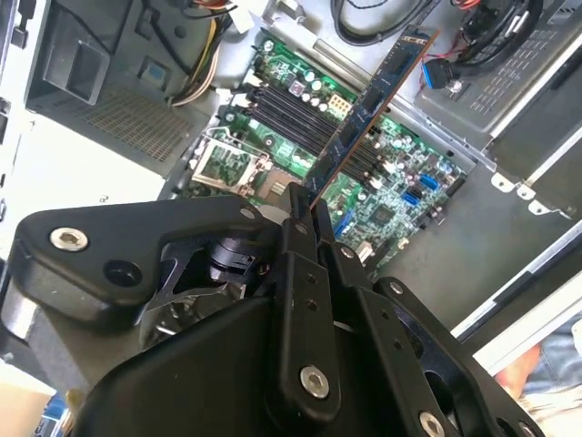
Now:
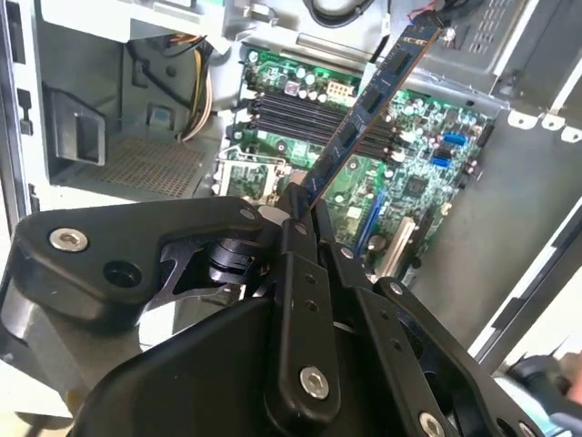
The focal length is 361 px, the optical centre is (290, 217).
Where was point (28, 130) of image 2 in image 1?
[20, 41]
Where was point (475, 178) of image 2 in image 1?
[436, 223]
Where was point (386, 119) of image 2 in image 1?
[375, 146]
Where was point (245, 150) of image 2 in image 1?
[233, 134]
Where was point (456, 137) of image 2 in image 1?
[431, 181]
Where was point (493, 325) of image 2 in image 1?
hidden
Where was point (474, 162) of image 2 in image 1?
[439, 208]
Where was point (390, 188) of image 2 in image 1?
[359, 211]
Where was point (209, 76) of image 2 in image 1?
[218, 50]
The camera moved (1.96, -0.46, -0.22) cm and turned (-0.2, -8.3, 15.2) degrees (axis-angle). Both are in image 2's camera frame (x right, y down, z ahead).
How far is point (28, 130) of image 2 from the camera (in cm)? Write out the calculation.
Match in image 1: (20, 41)
Lens distortion: small
Without the rotation = (20, 41) rotated by (0.2, 8.3, -15.2) degrees = (61, 120)
Shift in x = 61 - 28 = 33 px
Pixels from centre = 61 - 290 = -229 px
Depth = (focal length * move right - pixels from centre * move ahead) / shift = (361 * 1.96 - (-229) * (-0.22)) / 33 = (707.56 - 50.38) / 33 = 657.18 / 33 = 19.9 cm
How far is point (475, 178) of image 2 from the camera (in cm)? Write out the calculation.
Match in image 1: (436, 223)
Lens distortion: small
Without the rotation = (436, 223) rotated by (0.2, 8.3, -15.2) degrees = (496, 174)
Shift in x = 496 - 475 = 21 px
Pixels from centre = 496 - 290 = 206 px
Depth = (focal length * move right - pixels from centre * move ahead) / shift = (361 * 1.96 - 206 * (-0.22)) / 21 = (707.56 - (-45.32)) / 21 = 752.88 / 21 = 35.9 cm
